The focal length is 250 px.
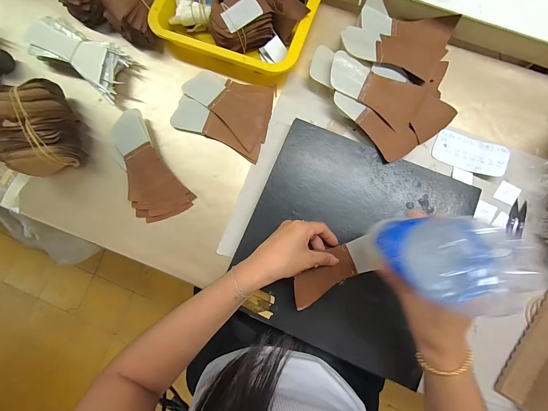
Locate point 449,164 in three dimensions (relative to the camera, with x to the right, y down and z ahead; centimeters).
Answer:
(27.8, -6.5, 39.8)

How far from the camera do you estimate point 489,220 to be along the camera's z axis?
1.258 feet

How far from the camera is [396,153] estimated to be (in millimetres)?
388

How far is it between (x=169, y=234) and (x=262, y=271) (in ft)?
0.666

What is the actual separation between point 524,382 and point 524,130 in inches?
14.64

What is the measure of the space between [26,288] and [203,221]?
4.039ft

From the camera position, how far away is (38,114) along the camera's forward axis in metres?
0.386

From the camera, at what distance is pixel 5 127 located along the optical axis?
362mm

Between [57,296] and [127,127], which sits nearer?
[127,127]

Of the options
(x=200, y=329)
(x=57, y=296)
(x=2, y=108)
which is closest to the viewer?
(x=200, y=329)

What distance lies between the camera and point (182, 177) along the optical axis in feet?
1.405

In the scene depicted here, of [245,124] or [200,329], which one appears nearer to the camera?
[200,329]

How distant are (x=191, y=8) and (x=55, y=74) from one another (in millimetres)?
284

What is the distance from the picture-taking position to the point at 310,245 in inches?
14.41

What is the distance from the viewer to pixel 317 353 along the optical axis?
1.285 feet

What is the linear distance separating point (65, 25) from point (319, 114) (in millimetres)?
466

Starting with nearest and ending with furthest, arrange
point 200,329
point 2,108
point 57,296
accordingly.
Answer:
point 200,329, point 2,108, point 57,296

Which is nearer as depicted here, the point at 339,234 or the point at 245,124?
the point at 339,234

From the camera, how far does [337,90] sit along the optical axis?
0.388 metres

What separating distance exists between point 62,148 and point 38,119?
56 millimetres

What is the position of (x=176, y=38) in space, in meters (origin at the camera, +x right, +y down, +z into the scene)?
(-0.156, -0.268, 0.403)

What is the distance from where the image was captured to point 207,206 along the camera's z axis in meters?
0.419

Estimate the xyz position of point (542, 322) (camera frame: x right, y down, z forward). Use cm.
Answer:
(38.4, 16.7, 35.9)
